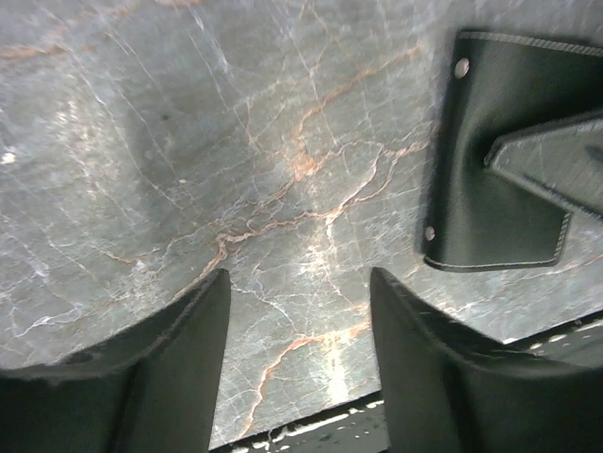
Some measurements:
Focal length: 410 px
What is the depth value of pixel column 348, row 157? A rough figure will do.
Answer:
174 millimeters from the camera.
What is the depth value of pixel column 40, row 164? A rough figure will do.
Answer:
143 millimeters from the camera.
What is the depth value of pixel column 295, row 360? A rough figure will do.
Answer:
203 millimeters from the camera.
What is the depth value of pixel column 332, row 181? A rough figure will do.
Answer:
176 millimeters from the camera.
